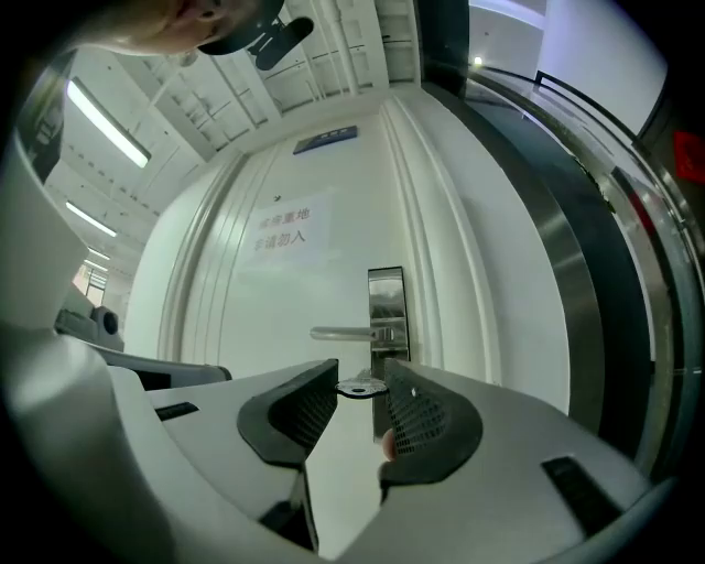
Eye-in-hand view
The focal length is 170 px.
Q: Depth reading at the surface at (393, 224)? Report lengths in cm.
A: roughly 35.3 cm
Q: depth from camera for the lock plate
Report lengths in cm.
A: roughly 29.2 cm
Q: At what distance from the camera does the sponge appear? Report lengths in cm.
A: The camera can't see the sponge from here.
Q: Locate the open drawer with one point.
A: This photo doesn't show any open drawer.
